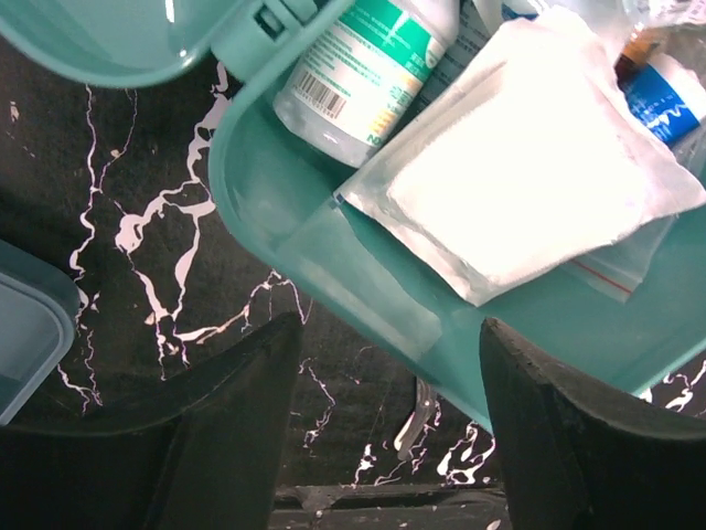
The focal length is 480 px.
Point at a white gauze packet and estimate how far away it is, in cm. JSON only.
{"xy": [525, 173], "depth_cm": 16.9}
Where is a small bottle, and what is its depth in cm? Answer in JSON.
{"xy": [366, 65], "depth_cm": 16.2}
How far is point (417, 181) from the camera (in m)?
0.173
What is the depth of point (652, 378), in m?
0.162
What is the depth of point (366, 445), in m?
0.334
